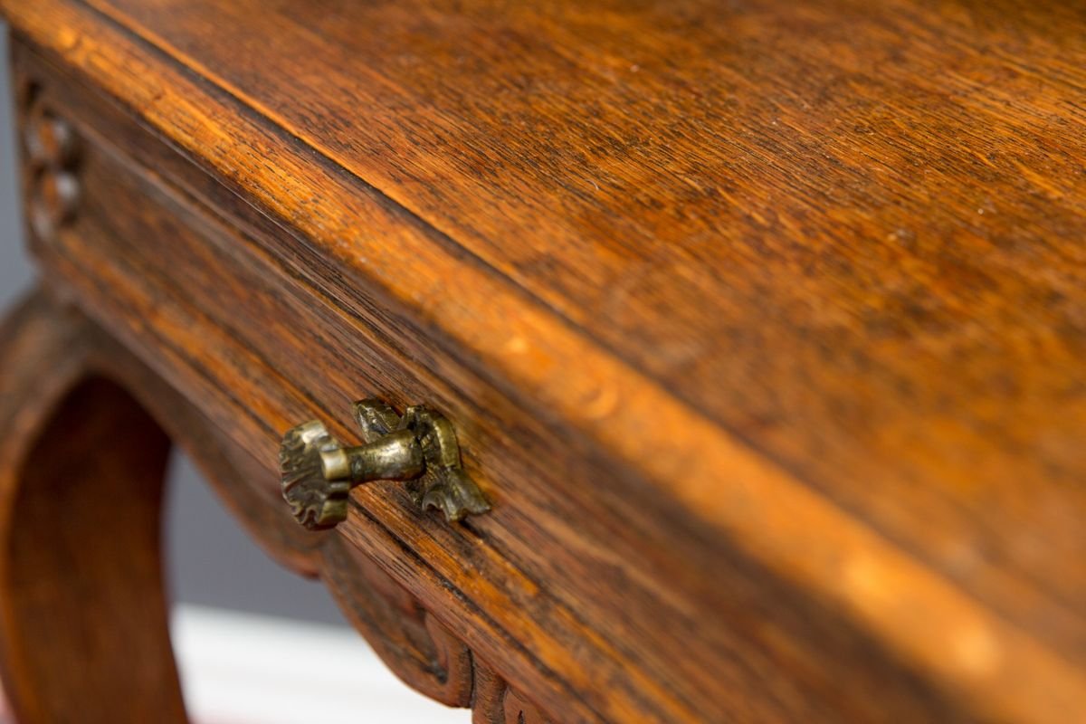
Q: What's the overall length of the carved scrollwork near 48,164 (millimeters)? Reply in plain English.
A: At its longest, the carved scrollwork near 48,164 measures roughly 48 mm.
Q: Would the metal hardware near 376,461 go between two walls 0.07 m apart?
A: yes
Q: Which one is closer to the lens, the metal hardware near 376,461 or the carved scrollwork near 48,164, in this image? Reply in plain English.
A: For the metal hardware near 376,461 versus the carved scrollwork near 48,164, closer to the camera is the metal hardware.
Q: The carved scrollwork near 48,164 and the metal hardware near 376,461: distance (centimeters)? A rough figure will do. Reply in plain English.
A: Taking depth into account, the carved scrollwork near 48,164 and the metal hardware near 376,461 are 24 cm apart.
